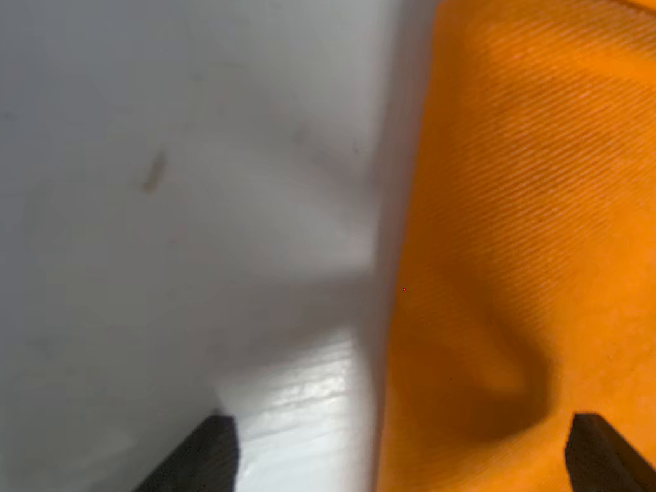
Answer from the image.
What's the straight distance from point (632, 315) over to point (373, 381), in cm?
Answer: 7.3 centimetres.
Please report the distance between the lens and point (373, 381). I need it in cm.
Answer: 12.0 centimetres.
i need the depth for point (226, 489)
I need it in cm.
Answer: 10.2 centimetres.
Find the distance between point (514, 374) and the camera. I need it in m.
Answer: 0.102 metres.
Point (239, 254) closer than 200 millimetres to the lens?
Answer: Yes.
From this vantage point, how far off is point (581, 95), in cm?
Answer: 8.1 centimetres.
